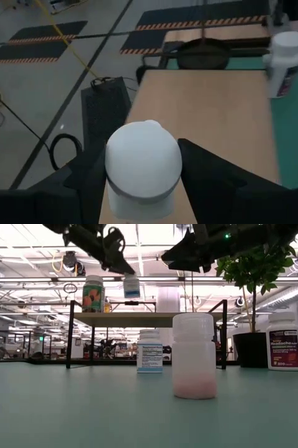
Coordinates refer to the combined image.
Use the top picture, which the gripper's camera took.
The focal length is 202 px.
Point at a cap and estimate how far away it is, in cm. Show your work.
Position in the image: (142, 163)
Opposite edges: (107, 174), (182, 167)
Size in pixels = sqrt((182 - 107)^2 + (174 - 167)^2) = 75 px
Physical size ≈ 3.5 cm
Distance = focal length * physical size / size in pixels = 202 * 3.5 / 75 = 9.4 cm
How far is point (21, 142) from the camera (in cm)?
181.2
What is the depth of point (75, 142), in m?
1.49
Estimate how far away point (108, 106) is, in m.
0.96
